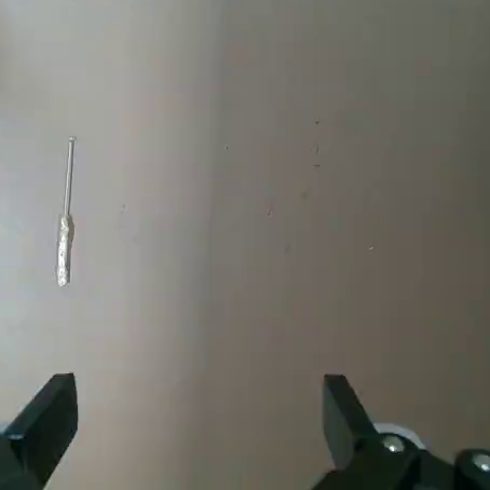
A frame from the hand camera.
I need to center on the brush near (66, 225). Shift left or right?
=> Hmm, left.
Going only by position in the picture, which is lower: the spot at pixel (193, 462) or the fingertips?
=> In the picture, the spot at pixel (193, 462) appears lower than the fingertips.
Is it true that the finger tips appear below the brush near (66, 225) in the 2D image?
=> Yep.
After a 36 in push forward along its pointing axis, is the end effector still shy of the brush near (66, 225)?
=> Nope.
